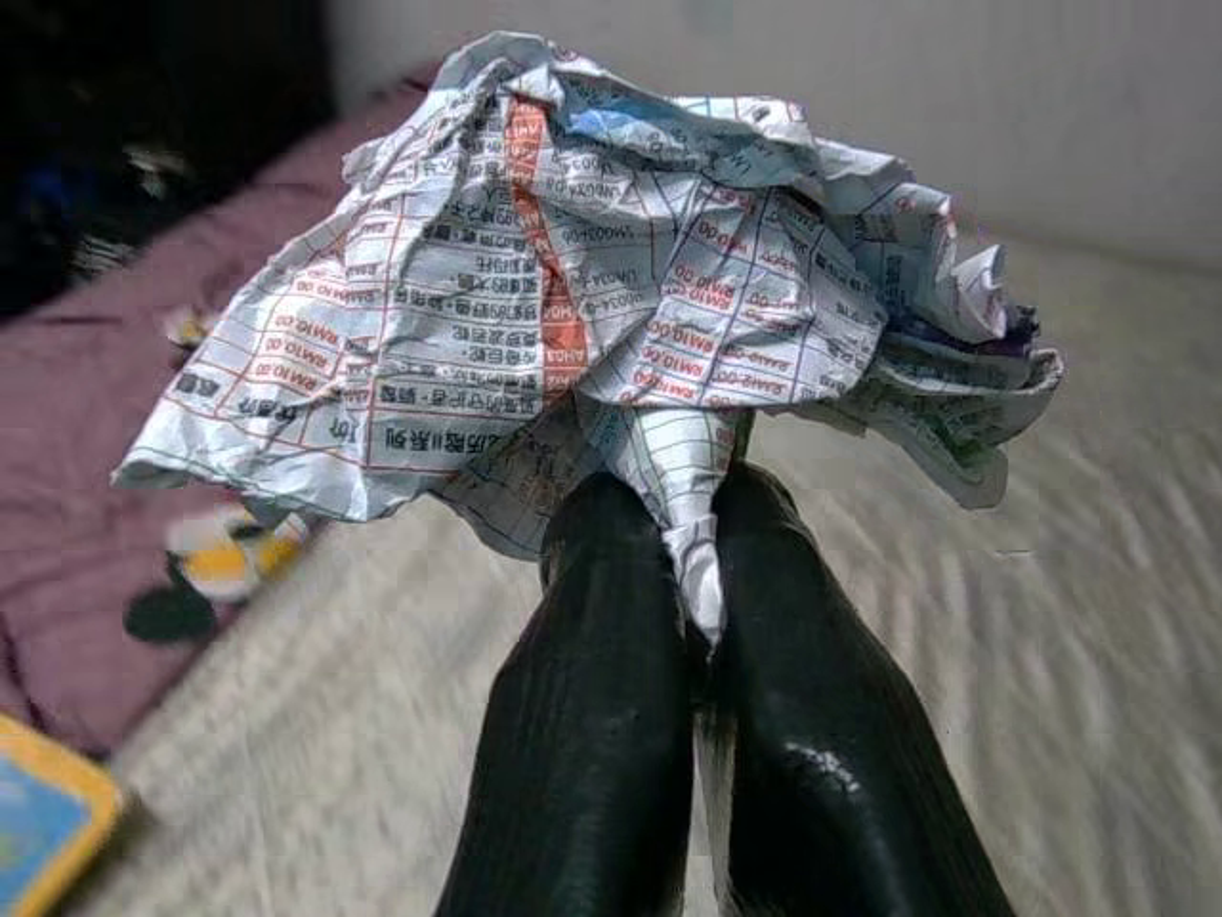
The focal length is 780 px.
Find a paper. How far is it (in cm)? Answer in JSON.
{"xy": [558, 281], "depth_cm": 9.9}
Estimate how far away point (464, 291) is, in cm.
9.7
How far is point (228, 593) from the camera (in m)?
0.536
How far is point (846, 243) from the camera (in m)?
0.105
